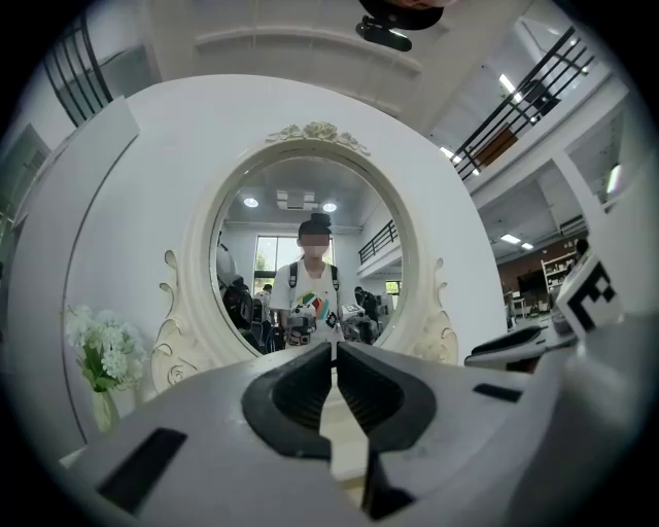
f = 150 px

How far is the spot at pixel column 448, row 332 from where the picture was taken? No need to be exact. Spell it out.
Three hundred four millimetres.
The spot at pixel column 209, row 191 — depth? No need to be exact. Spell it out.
Two hundred sixty-nine millimetres.
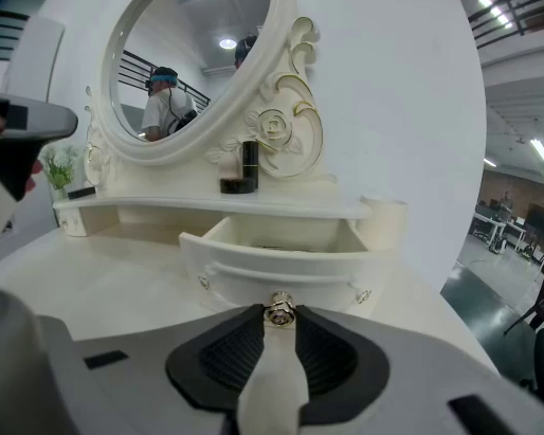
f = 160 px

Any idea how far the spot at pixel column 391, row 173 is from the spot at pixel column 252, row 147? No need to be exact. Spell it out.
Two hundred eighty millimetres.
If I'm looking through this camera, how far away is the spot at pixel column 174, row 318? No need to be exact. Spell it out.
One hundred thirty-one millimetres.
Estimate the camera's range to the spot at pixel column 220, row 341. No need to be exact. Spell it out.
Sixty millimetres.
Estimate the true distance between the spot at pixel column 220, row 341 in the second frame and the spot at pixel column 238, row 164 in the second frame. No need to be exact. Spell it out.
Two hundred forty millimetres.
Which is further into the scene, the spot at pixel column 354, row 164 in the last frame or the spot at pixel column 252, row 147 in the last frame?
The spot at pixel column 354, row 164 in the last frame.
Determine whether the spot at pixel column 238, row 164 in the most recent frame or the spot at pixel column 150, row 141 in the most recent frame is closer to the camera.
The spot at pixel column 238, row 164 in the most recent frame.
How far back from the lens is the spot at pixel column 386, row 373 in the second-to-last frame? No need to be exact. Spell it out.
Sixty-one millimetres.
